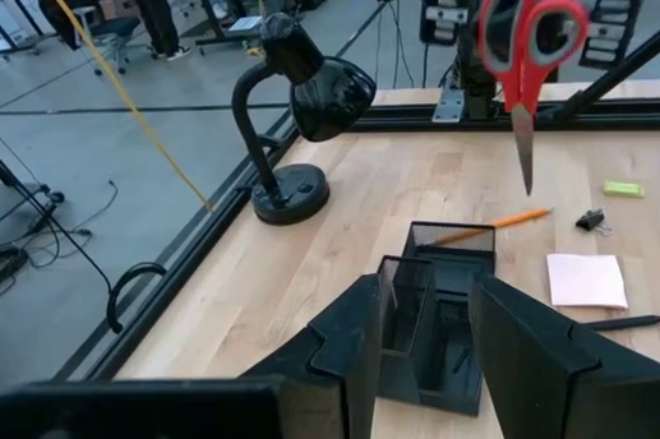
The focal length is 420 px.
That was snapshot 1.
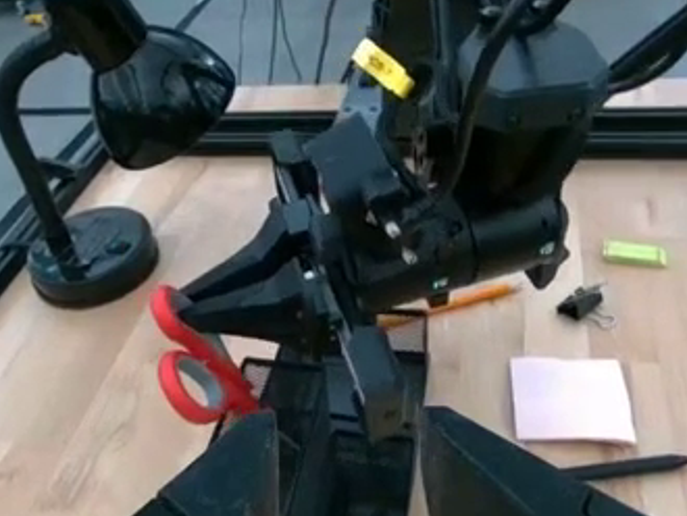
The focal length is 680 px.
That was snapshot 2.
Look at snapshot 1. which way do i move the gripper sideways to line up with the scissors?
Right

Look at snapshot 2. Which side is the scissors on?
Left

